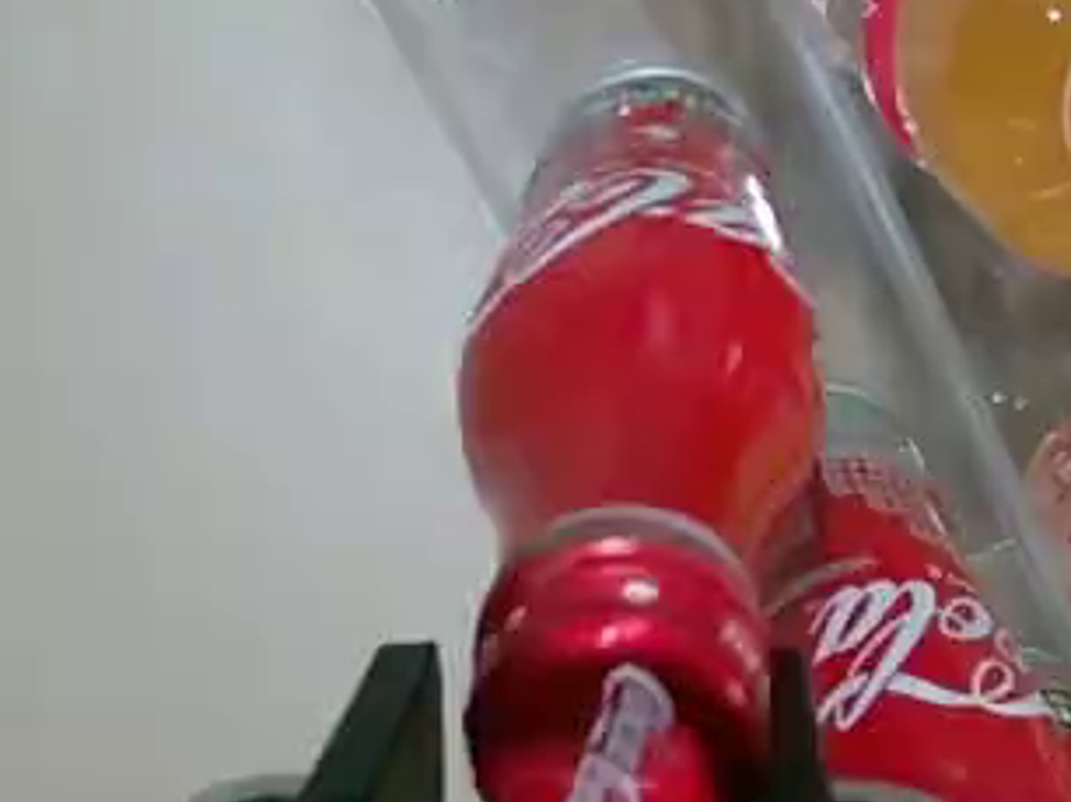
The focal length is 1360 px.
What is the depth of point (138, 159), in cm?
44.3
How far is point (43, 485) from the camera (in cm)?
48.2
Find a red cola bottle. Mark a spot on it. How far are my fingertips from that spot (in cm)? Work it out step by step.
Where the fingertips would meet: pixel (592, 716), depth ≈ 15.6 cm
Red cola bottle: pixel (638, 393), depth ≈ 16.6 cm
Ahead = object depth − fingertip depth = 16.6 − 15.6 = 1.0 cm
Right of the fingertips ≈ 0.5 cm
Down from the fingertips ≈ -3.6 cm
Straight-line distance = √(ahead² + right² + down²) = √(1.0² + 0.5² + (-3.6)²) = 3.8 cm
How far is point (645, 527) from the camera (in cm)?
13.5
